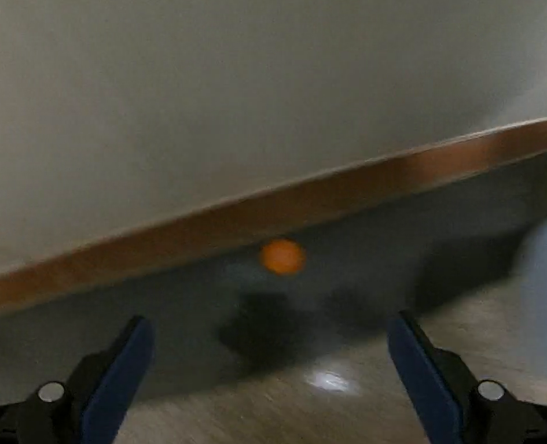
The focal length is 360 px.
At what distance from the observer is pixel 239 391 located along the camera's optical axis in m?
0.251

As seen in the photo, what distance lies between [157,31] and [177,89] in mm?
30

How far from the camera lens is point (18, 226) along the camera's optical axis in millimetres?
177

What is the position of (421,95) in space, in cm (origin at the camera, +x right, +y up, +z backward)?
(7.4, 6.3, -16.0)

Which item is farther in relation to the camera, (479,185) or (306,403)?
(479,185)

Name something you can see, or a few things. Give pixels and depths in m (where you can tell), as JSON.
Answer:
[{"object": "white cabinet", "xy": [208, 40]}, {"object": "brown strip", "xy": [150, 236], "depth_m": 0.256}]

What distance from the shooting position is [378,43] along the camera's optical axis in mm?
115

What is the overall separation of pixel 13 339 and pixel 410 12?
0.379m

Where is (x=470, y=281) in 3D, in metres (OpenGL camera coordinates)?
(0.169, -0.051, -0.270)

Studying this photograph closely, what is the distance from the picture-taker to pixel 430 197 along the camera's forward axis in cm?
29.1

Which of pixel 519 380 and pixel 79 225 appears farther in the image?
pixel 519 380

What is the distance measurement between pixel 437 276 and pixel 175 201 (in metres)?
0.213

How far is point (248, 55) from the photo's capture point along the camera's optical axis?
0.361 feet

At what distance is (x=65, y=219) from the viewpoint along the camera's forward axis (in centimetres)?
18.9

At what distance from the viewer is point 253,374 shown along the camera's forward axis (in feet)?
0.836

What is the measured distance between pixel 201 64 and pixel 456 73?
0.119m

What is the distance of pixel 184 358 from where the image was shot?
25.7 centimetres

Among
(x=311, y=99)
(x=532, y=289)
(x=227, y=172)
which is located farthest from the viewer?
(x=532, y=289)
